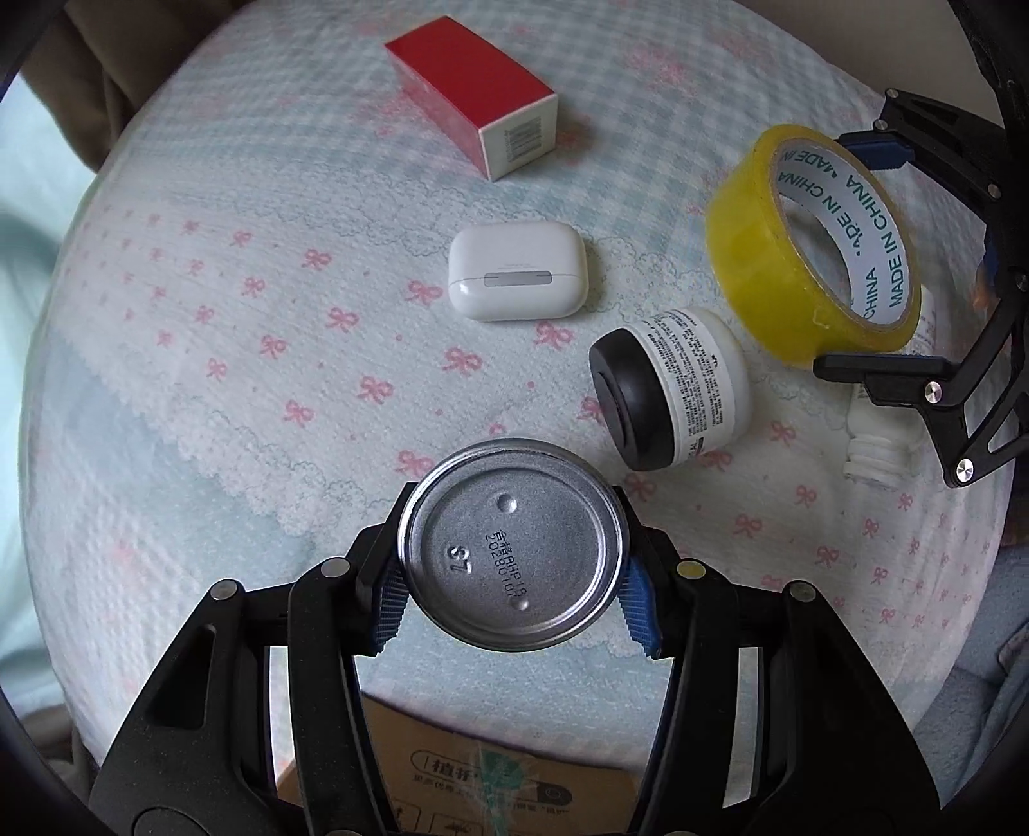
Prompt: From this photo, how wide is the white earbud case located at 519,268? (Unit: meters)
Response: about 0.054 meters

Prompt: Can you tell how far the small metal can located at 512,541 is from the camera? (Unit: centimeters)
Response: about 8.2 centimeters

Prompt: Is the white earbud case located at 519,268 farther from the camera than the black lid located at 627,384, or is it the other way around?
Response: the white earbud case

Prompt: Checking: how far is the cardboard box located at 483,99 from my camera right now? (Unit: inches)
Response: about 5.2 inches

